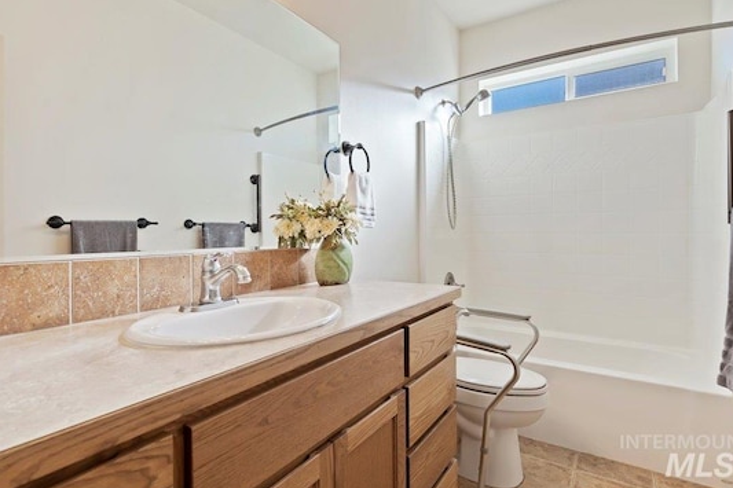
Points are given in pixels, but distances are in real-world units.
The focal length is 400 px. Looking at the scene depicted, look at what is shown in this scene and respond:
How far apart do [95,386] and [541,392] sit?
66.8 inches

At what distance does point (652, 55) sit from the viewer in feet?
8.31

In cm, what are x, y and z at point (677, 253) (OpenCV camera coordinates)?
(179, 5, 238)

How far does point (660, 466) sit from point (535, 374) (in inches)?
27.0

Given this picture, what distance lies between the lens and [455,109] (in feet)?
9.01

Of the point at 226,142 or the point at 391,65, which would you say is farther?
the point at 391,65

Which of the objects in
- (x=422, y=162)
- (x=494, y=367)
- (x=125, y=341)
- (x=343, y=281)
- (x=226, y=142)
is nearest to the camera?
(x=125, y=341)

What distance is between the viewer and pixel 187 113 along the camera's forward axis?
116 cm

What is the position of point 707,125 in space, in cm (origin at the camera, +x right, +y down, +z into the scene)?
(186, -65, 222)

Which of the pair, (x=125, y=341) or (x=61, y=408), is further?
(x=125, y=341)

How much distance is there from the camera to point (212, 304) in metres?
1.05

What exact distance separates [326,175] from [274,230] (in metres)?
0.39

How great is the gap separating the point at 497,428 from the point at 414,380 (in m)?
0.83

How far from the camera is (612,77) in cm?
265

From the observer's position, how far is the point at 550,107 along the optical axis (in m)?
2.78

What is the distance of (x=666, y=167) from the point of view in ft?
7.88

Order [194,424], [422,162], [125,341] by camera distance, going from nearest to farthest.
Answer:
[194,424]
[125,341]
[422,162]

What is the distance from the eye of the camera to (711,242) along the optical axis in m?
2.16

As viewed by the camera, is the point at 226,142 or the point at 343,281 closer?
the point at 226,142

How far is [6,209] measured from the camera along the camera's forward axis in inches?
31.2

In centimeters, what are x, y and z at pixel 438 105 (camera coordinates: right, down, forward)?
(48, -94, 265)

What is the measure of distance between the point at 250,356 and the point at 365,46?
169cm

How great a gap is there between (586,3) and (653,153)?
1.10 meters
